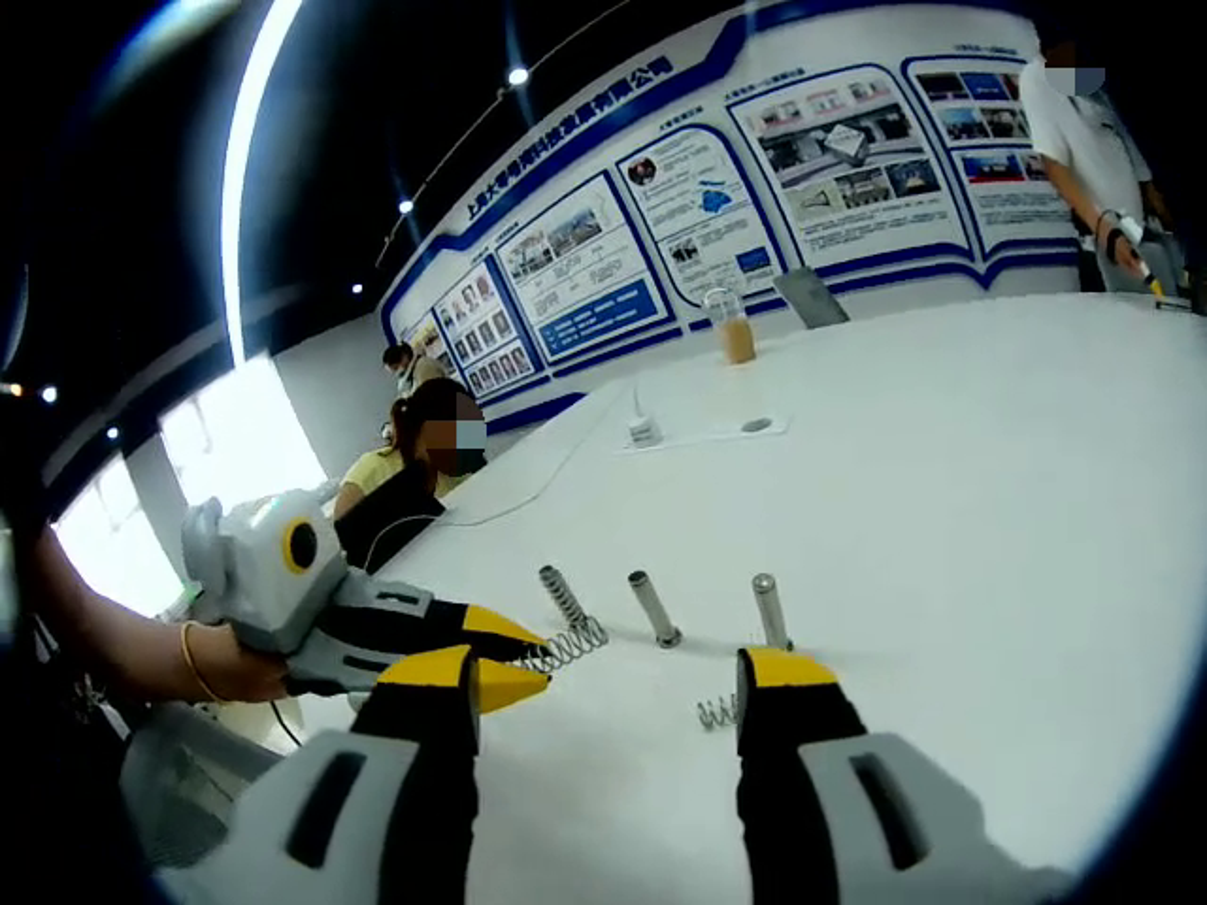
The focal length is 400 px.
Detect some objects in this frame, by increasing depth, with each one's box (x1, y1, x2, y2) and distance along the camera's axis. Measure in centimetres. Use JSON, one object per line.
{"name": "metal cylindrical pin", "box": [752, 573, 794, 650], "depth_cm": 17.1}
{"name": "metal cylindrical pin", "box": [628, 571, 683, 649], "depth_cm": 23.4}
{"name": "plastic cup with drink", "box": [703, 287, 756, 364], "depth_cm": 79.6}

